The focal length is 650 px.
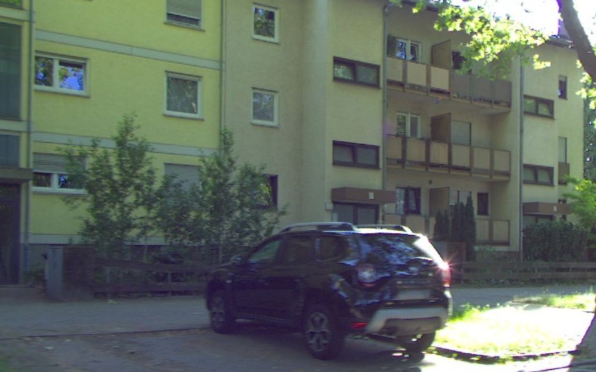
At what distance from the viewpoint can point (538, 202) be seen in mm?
27157

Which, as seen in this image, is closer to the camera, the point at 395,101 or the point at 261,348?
the point at 261,348

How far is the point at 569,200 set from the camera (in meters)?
28.5

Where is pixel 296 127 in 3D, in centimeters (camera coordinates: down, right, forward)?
(-194, -11, 2309)

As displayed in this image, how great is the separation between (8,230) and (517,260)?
1583 centimetres

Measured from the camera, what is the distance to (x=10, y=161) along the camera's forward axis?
15056mm

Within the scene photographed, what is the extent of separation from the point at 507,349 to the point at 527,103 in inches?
845

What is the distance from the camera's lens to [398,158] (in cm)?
2716

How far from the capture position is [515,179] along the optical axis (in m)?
27.7

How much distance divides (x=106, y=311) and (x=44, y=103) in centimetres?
903

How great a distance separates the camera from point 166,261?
14.8 metres

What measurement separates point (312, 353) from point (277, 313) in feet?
3.66

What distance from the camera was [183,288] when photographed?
617 inches

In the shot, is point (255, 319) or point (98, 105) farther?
point (98, 105)

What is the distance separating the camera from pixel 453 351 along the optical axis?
863 centimetres

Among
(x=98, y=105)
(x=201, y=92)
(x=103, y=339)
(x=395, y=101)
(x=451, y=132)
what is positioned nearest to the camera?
(x=103, y=339)

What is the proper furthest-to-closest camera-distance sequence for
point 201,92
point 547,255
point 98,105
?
point 547,255
point 201,92
point 98,105

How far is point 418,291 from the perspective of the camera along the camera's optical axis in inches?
321

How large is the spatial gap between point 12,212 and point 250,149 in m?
8.29

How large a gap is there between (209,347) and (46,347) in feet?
6.85

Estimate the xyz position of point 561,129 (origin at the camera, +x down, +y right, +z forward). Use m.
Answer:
(-2.48, 12.19, 31.93)

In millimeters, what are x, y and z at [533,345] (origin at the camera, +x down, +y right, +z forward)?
(2096, 3182, 9041)

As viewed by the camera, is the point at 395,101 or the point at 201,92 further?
the point at 395,101
